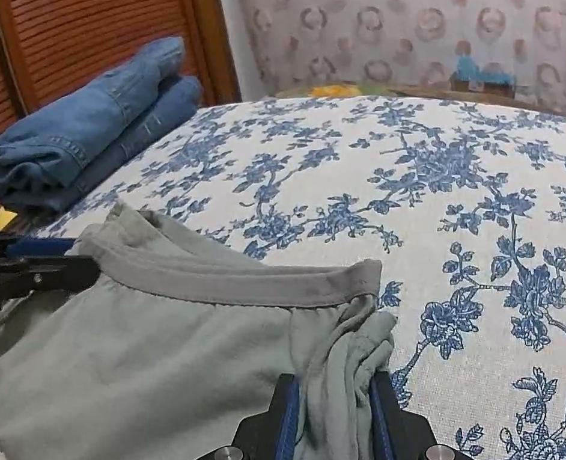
From the viewpoint of this photo, the floral bed at x=552, y=231 is 16cm away.
From the viewpoint of this photo, pixel x=118, y=116 is 35cm away.
From the viewpoint of this photo, pixel x=343, y=451 is 9cm away.
From the viewpoint of this photo, pixel x=279, y=2 is 191cm away.
From the viewpoint of this photo, pixel x=536, y=247 is 16cm away.
From the viewpoint of this photo, pixel x=530, y=160 is 23cm away.
From the look of it, pixel x=435, y=192 is 21cm from the camera.
The distance between the lens and pixel x=32, y=205 is 32cm.
